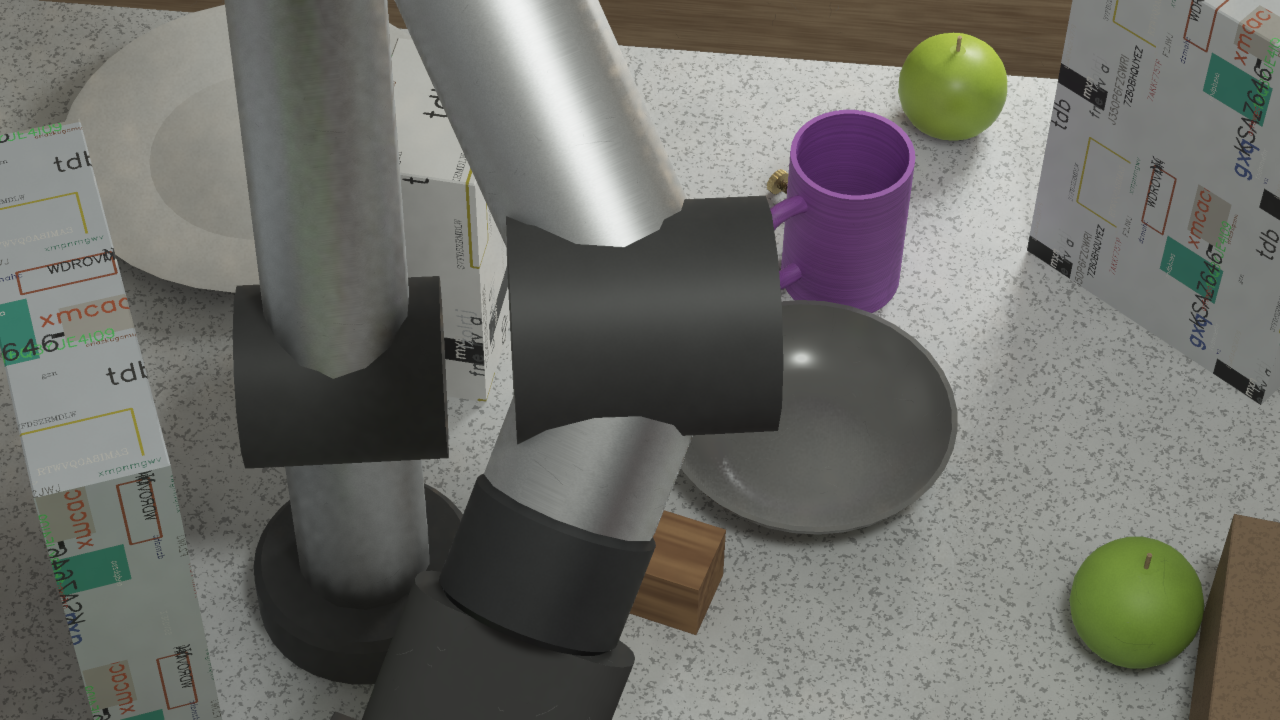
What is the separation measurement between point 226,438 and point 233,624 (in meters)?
0.12

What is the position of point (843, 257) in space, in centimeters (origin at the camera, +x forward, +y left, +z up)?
(142.1, -10.8, 5.5)

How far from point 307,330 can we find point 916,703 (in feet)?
1.20

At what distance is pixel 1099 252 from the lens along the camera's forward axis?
1447 millimetres

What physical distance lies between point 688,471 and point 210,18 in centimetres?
44.7

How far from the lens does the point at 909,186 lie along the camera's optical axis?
1.41 meters

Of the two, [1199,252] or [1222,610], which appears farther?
[1199,252]

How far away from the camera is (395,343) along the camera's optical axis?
1.17 metres

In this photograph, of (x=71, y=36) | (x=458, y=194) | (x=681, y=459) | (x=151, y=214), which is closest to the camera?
(x=681, y=459)

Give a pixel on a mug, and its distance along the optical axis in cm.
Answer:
[843, 228], 140.4 cm

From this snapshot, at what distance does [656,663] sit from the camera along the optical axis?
1316 mm

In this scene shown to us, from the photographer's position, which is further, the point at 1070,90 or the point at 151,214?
the point at 151,214

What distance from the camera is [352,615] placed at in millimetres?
1290

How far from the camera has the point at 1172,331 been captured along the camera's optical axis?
1441mm

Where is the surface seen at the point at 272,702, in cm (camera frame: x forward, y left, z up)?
(129.9, 17.9, -16.6)

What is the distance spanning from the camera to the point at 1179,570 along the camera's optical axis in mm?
1287

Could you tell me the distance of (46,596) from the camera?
1.34m

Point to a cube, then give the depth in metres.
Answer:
(681, 573), 1.303 metres

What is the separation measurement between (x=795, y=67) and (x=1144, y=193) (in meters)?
0.27
